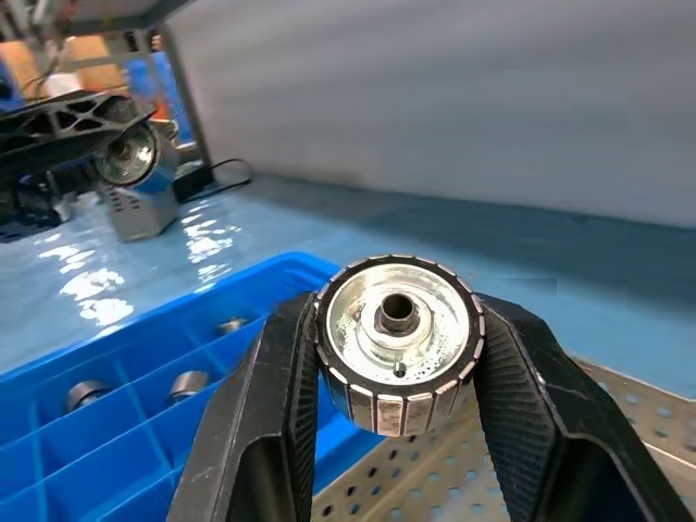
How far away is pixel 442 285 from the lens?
8.9cm

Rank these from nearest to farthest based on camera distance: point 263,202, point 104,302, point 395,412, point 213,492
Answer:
point 213,492
point 395,412
point 104,302
point 263,202

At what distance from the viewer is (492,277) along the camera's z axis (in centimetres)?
40.8

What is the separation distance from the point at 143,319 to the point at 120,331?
0.018 metres

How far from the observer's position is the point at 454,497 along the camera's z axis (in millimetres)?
211

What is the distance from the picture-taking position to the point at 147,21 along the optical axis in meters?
1.147

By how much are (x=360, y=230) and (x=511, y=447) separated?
1.715ft

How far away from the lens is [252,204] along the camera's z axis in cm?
81.4

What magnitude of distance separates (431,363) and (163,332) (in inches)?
12.12

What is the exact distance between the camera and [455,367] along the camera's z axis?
0.078 metres

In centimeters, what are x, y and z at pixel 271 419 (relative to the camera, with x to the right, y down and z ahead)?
(-1.0, 2.2, 6.0)

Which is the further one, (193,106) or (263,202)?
(193,106)

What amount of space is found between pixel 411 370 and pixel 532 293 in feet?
1.077

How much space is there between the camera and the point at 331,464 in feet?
0.620

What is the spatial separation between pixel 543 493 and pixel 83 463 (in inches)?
9.81

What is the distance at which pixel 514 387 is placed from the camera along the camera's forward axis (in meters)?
0.069

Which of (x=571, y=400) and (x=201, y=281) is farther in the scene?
(x=201, y=281)

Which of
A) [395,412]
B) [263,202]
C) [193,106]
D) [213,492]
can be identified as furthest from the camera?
[193,106]

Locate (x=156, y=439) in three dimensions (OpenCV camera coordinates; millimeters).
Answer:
(-109, 104, 248)

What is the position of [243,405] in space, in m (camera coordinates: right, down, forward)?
(-0.015, 0.021, 0.063)

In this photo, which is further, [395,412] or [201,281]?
[201,281]

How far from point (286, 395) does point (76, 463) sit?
0.230 meters

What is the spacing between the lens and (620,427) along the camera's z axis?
0.059m
